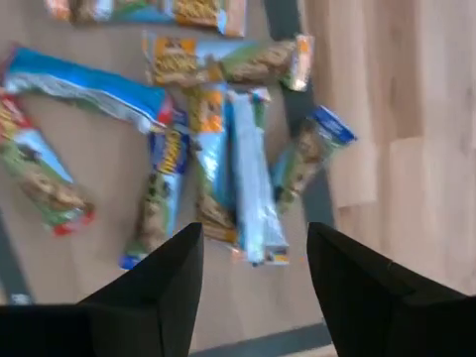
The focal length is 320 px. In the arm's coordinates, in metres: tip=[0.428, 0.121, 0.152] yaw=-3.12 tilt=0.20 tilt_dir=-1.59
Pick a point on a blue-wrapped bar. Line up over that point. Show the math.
Blue-wrapped bar: at (251, 193)
Where the gripper would land: (236, 177)
Offset right in the picture ≈ 0.010 m
Offset up in the picture ≈ -0.010 m
Picture right, in the arm's axes = (cos(yaw), sin(yaw)) = (cos(-3.12), sin(-3.12)) = (-1.000, -0.022)
Picture up, in the arm's axes = (-sin(yaw), cos(yaw)) = (0.022, -1.000)
Move = offset right × picture right + offset up × picture up = 0.010 × (-1.000, -0.022) + (-0.010) × (0.022, -1.000) = (-0.010, 0.010) m
Goal = tip + move = (0.428, 0.121) + (-0.010, 0.010) = (0.418, 0.131) m
Length of the move = √((-0.010)² + 0.010²) = 0.014 m
Lined up before moving (within 0.02 m)? 0.014 < 0.02, so yes
